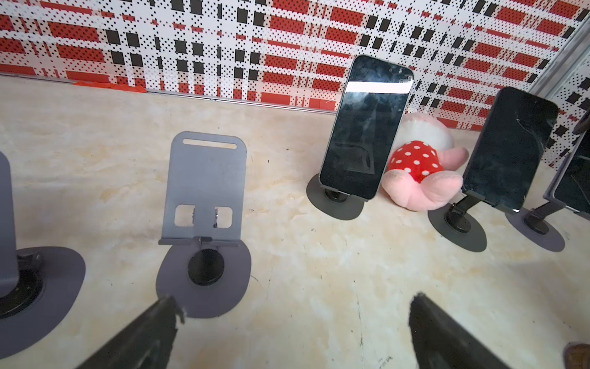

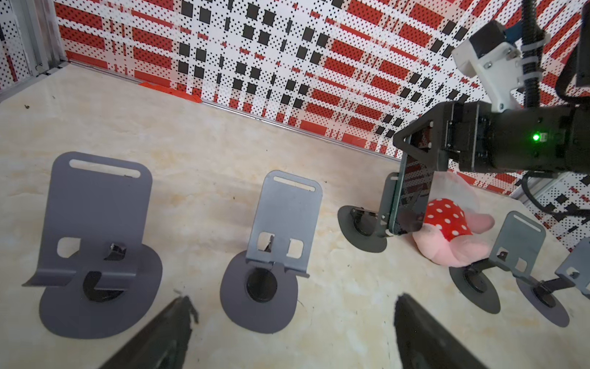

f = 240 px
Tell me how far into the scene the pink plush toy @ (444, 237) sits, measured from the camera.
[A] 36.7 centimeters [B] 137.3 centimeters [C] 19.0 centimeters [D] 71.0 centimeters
[A]
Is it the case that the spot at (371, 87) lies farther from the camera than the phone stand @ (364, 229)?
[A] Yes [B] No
[A]
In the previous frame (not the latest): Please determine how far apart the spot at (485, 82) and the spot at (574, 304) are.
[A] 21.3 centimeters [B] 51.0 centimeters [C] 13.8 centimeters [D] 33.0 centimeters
[B]
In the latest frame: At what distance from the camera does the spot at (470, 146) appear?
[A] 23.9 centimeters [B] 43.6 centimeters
[A]
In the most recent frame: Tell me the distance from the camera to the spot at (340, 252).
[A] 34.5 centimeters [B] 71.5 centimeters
[A]
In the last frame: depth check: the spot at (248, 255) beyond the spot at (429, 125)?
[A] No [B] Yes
[A]
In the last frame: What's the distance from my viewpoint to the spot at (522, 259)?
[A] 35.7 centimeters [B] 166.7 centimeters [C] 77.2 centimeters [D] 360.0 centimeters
[A]
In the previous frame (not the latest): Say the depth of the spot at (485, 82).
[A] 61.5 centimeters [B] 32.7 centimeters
[A]
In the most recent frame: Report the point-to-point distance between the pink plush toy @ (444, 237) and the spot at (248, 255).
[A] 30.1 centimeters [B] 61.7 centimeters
[A]
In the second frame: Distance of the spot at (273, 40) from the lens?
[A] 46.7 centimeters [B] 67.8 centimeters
[A]
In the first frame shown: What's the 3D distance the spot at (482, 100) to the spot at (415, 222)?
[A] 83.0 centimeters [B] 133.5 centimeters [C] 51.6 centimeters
[C]
